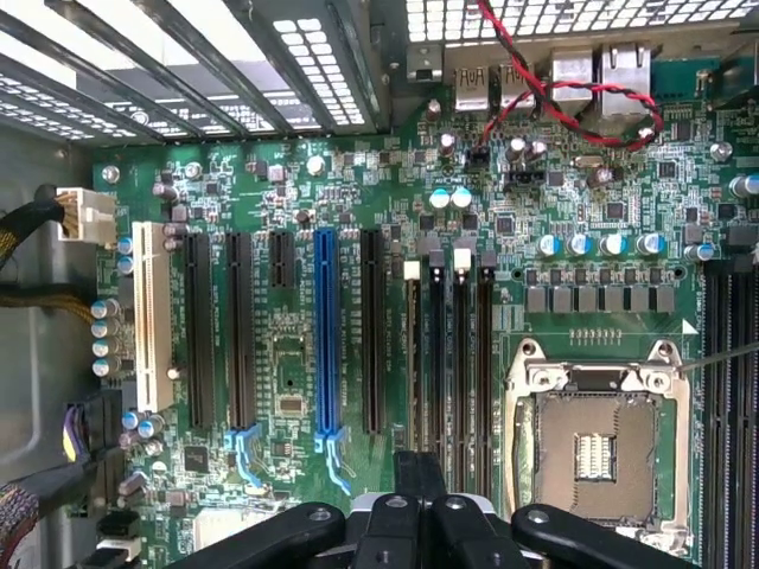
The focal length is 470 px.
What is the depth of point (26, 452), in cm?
19.6
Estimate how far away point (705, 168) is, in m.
0.193
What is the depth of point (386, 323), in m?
0.211
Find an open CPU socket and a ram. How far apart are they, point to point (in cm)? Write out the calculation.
Open CPU socket: at (598, 455), depth ≈ 20.2 cm
Ram: at (413, 356), depth ≈ 20.7 cm
Offset in the image plane ≈ 9.1 cm
Depth offset = 20.7 - 20.2 = 0.5 cm
Total distance = √(offset in the image plane² + depth offset²) = √(9.1² + 0.5²) = 9.1 cm
